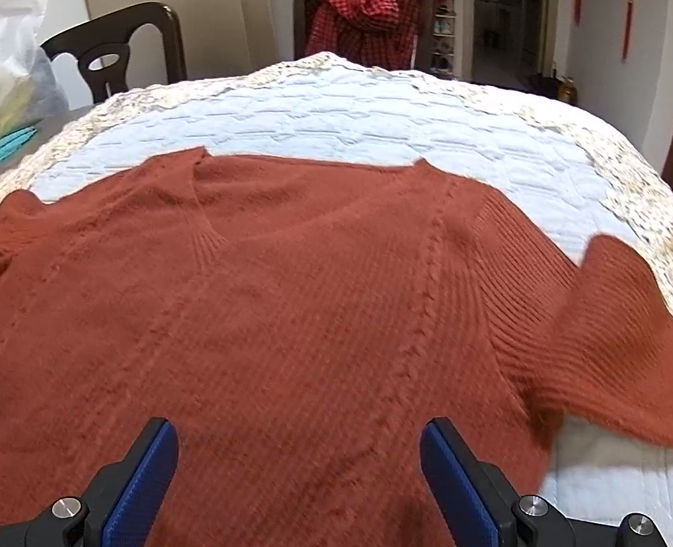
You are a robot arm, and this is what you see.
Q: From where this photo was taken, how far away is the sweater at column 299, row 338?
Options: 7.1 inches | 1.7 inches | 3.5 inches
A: 7.1 inches
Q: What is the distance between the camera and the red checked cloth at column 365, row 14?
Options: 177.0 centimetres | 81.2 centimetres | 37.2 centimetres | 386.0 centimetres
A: 81.2 centimetres
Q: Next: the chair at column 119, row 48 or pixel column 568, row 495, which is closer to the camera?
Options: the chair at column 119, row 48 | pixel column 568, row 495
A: pixel column 568, row 495
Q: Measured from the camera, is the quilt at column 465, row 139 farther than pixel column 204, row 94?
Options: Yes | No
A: No
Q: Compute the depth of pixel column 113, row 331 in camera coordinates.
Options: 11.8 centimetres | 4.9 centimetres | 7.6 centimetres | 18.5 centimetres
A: 18.5 centimetres
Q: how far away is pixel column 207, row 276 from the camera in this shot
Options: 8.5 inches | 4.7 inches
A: 8.5 inches
